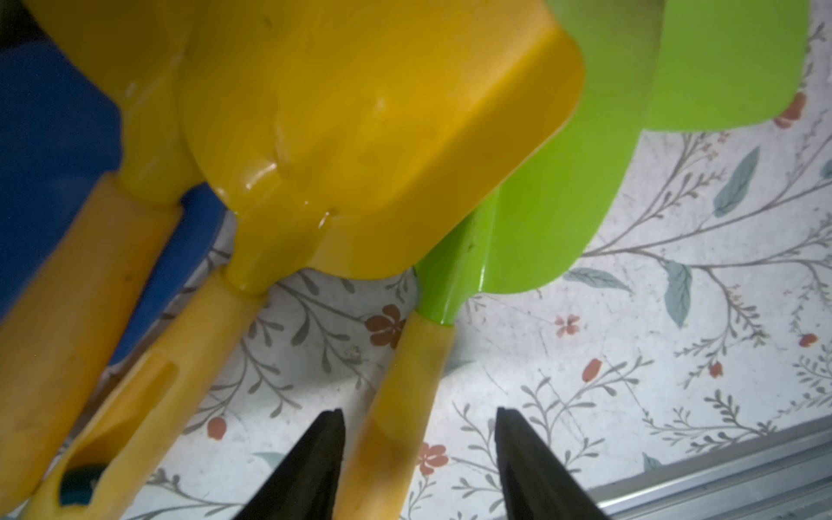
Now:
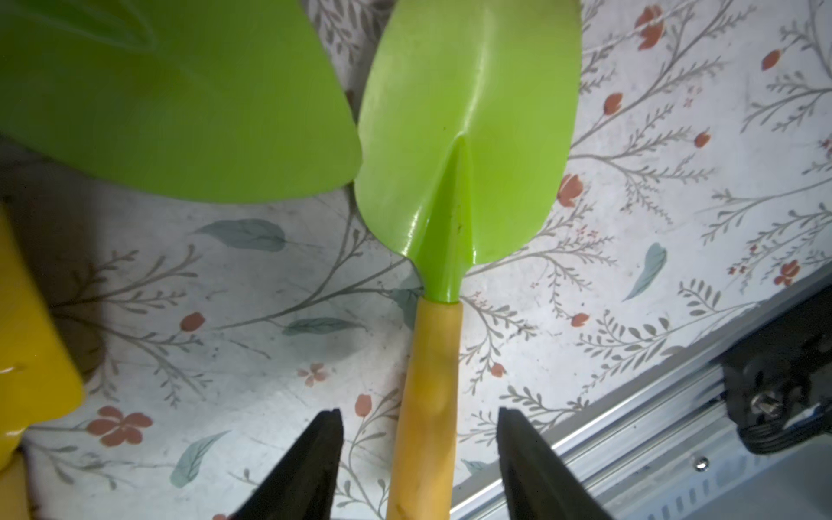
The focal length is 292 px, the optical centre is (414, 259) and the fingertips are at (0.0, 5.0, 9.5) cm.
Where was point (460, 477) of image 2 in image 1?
[633, 470]
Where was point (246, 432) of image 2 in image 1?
[486, 367]
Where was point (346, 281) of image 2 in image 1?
[638, 240]
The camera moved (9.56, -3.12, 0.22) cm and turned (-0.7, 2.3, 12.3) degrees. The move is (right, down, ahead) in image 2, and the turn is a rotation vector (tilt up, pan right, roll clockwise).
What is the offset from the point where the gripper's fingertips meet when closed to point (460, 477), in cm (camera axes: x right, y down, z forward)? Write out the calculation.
Same point in image 1: (633, 470)
Lens distortion: small
With the camera's turn undone = (633, 470) rotated by (0.7, -2.3, -12.3) degrees = (651, 410)
Shift in x = 651 - 460 = 191 px
Pixels from centre = 651 - 414 = 237 px
Depth = (focal length * move right - pixels from centre * move ahead) / shift = (292 * 9.56 - 237 * 0.22) / 191 = (2791.52 - 52.14) / 191 = 2739.38 / 191 = 14.3 cm
Right of the camera ~ 2.3 cm
Down from the camera ~ 10.0 cm
From the fingertips = (right, down, depth) - fingertips = (2.3, 10.0, 14.3) - (0.0, 5.0, 9.5) = (2.3, 5.0, 4.8) cm
Would closing now pinch that exact spot? no
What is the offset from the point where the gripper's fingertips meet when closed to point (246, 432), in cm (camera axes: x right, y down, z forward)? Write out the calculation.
Same point in image 1: (486, 367)
Lens distortion: small
With the camera's turn undone = (486, 367) rotated by (0.7, -2.3, -12.3) degrees = (494, 346)
Shift in x = 494 - 246 = 248 px
Pixels from centre = 494 - 414 = 80 px
Depth = (focal length * move right - pixels from centre * move ahead) / shift = (292 * 9.56 - 80 * 0.22) / 248 = (2791.52 - 17.6) / 248 = 2773.92 / 248 = 11.2 cm
Right of the camera ~ -6.5 cm
Down from the camera ~ 6.3 cm
From the fingertips = (right, down, depth) - fingertips = (-6.5, 6.3, 11.2) - (0.0, 5.0, 9.5) = (-6.5, 1.3, 1.7) cm
Would closing now pinch that exact spot? no
